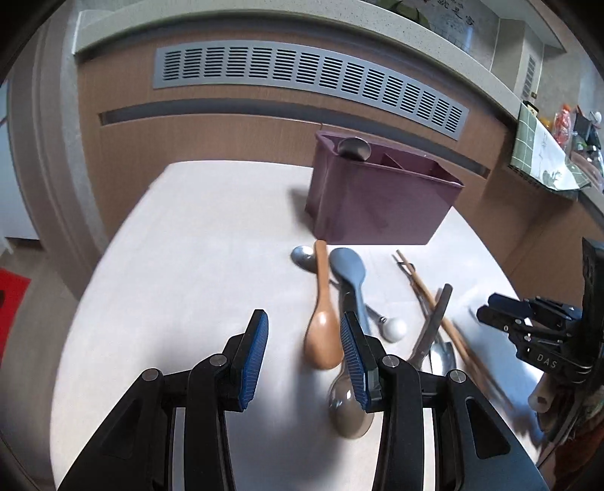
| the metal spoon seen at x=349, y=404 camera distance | 5.3 inches. |
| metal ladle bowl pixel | x=353, y=147 |
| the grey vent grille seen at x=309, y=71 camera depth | 11.1 inches. |
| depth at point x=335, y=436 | 4.7 inches. |
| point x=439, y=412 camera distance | 2.2 inches. |
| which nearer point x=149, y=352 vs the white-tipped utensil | Point x=149, y=352. |
